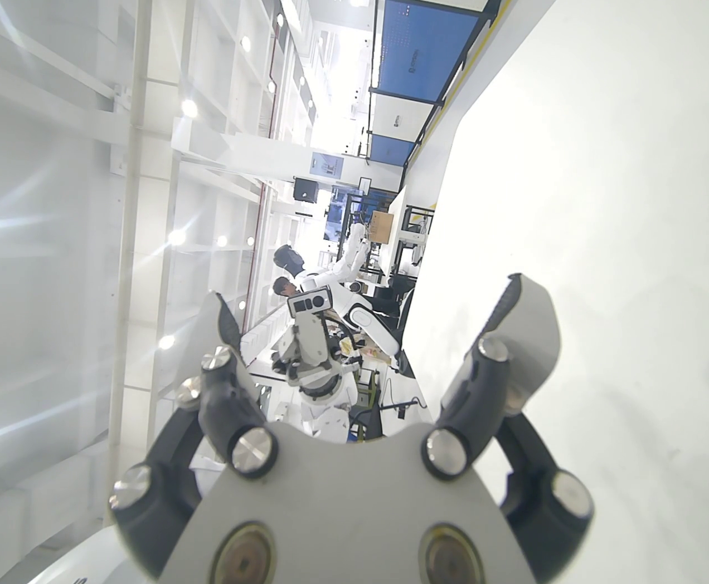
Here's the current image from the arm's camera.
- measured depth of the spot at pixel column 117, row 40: 244.1 cm.
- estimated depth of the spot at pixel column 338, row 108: 482.5 cm.
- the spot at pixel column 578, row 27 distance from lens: 22.9 cm.
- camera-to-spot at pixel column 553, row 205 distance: 22.9 cm.
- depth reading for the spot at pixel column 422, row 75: 290.1 cm.
